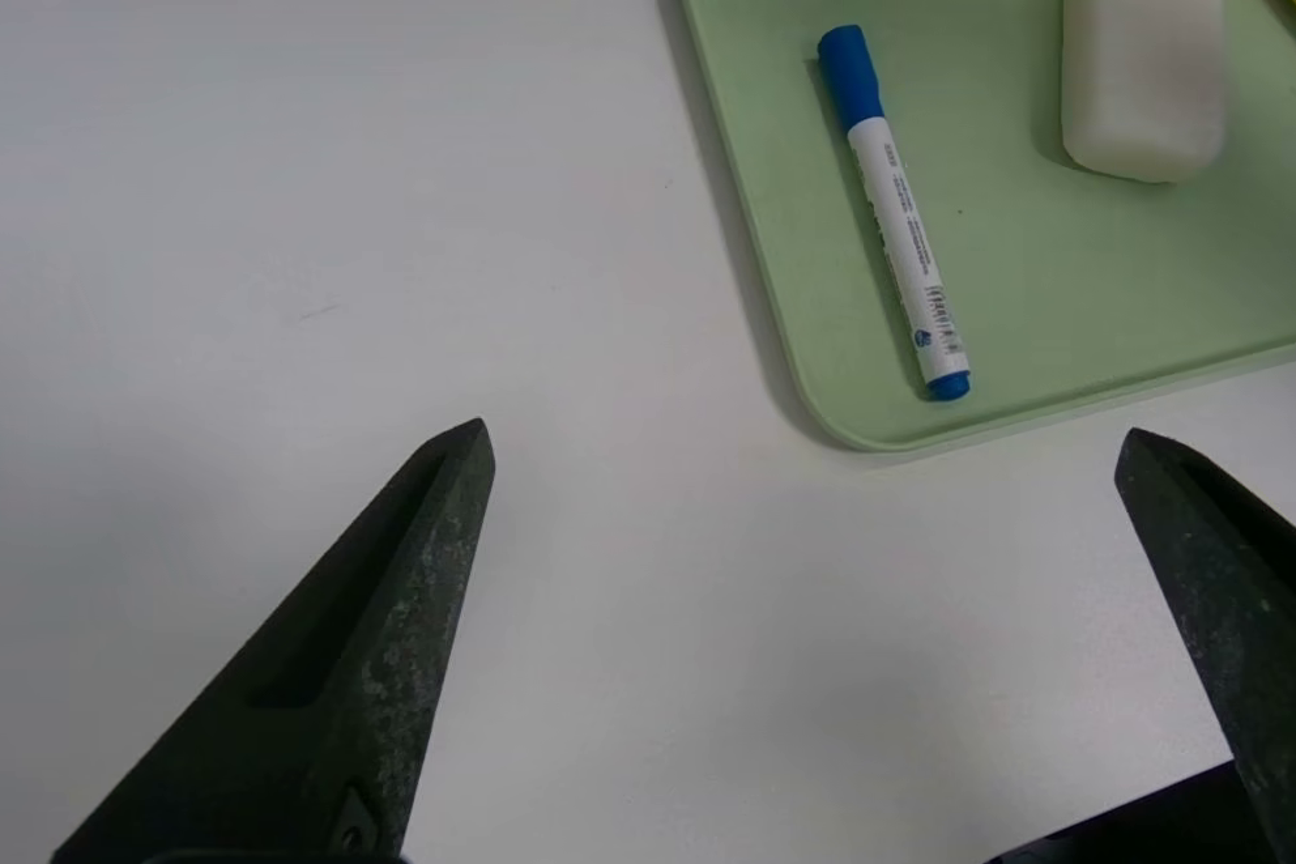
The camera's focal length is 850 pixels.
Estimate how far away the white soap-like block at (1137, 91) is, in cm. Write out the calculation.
Real size ~ 6.6 cm
Edges: (1061, 91), (1228, 91)
Size in pixels = 1228 - 1061 = 167 px
Depth = focal length * real size / size in pixels = 850 * 6.6 / 167 = 33.6 cm
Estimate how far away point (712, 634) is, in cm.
28.1
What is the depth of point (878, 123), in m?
0.308
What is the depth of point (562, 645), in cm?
27.0
